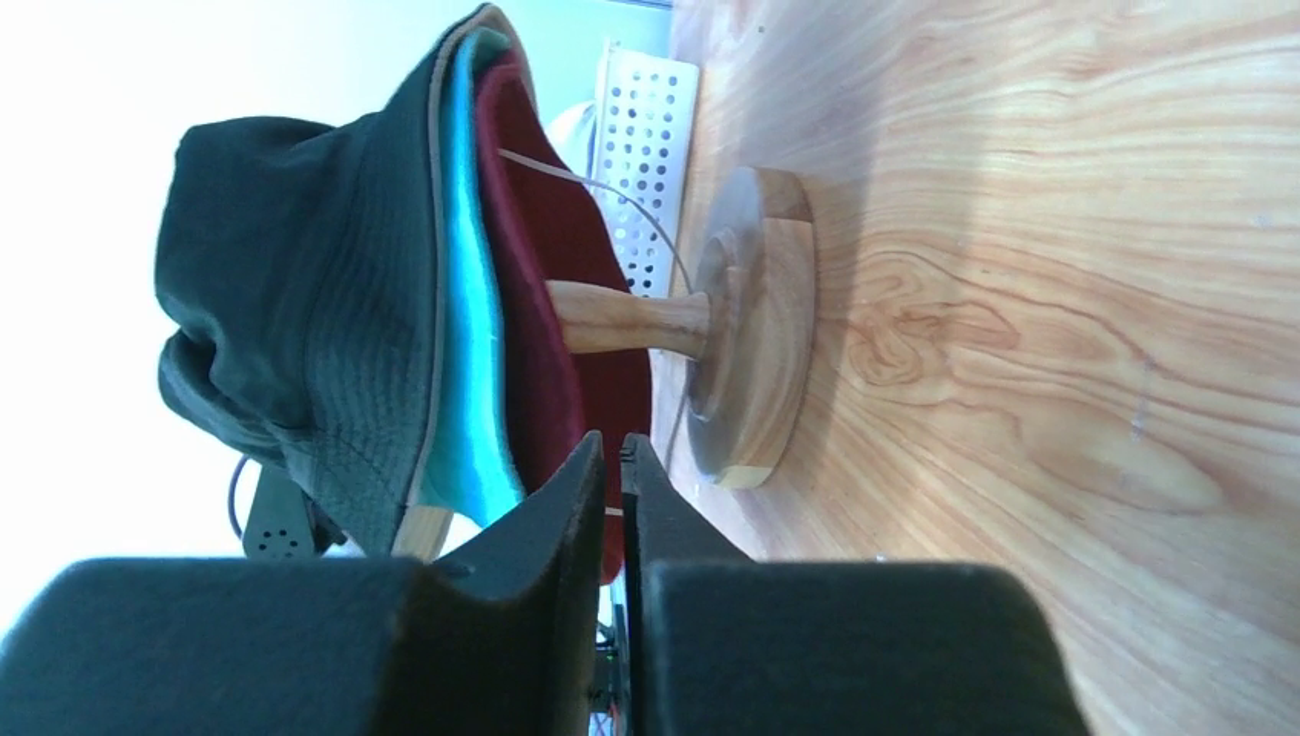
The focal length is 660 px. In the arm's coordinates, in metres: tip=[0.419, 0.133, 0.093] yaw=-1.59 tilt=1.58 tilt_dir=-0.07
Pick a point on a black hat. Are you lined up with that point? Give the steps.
Black hat: pixel (299, 279)
Going straight down, the gripper lands at: (948, 486)
Gap right in the picture ≈ -0.040 m
Gap up in the picture ≈ 0.084 m
Picture right, in the arm's axes = (cos(yaw), sin(yaw)) = (cos(-1.59), sin(-1.59)) = (-0.019, -1.000)
Picture up, in the arm's axes = (-sin(yaw), cos(yaw)) = (1.000, -0.019)
Move = gap right · picture right + gap up · picture up = -0.040 · (-0.019, -1.000) + 0.084 · (1.000, -0.019) = (0.085, 0.038) m
Target = tip + move = (0.419, 0.133) + (0.085, 0.038) = (0.504, 0.171) m
Length of the move = √(0.085² + 0.038²) = 0.093 m
Lined up (within 0.02 m)? 0.093 ≥ 0.02, so no
